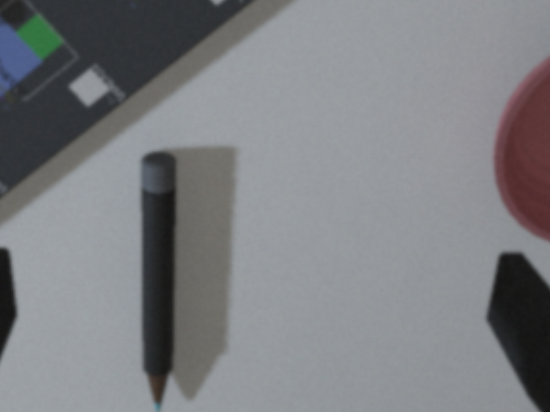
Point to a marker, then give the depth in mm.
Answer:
(158, 269), 278 mm

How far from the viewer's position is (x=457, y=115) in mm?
275

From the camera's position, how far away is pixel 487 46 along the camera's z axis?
0.263 metres

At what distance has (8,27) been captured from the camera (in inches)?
9.11

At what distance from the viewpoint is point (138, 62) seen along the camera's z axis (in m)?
0.242

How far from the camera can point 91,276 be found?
0.957ft

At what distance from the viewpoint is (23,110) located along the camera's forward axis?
0.245m
